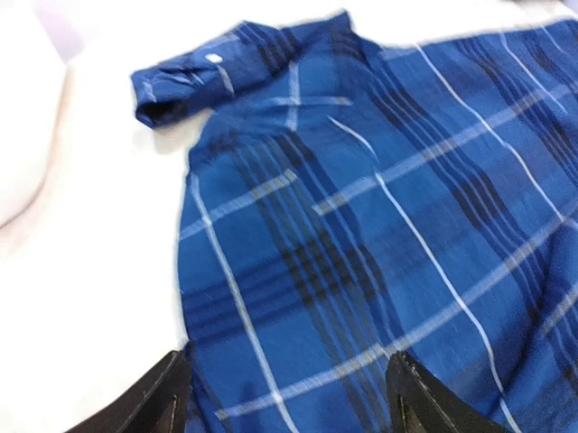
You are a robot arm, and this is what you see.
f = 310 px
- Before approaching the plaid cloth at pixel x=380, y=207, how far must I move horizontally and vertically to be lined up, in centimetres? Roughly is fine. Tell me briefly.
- Slide 6 cm right and 0 cm up.
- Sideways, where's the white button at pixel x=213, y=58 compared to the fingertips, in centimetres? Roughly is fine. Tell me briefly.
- 8 cm left, roughly.
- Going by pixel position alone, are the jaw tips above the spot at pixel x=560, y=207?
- No.
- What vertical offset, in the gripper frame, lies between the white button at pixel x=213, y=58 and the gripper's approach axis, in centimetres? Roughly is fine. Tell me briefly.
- Estimate: 11 cm up.
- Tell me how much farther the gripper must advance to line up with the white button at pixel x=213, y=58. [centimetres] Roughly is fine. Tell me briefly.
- 27 cm more.
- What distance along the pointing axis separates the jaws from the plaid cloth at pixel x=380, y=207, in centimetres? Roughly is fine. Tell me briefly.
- 13 cm along the approach axis.
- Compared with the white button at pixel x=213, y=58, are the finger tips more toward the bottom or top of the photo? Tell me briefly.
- The finger tips are closer to the bottom edge than the white button at pixel x=213, y=58.
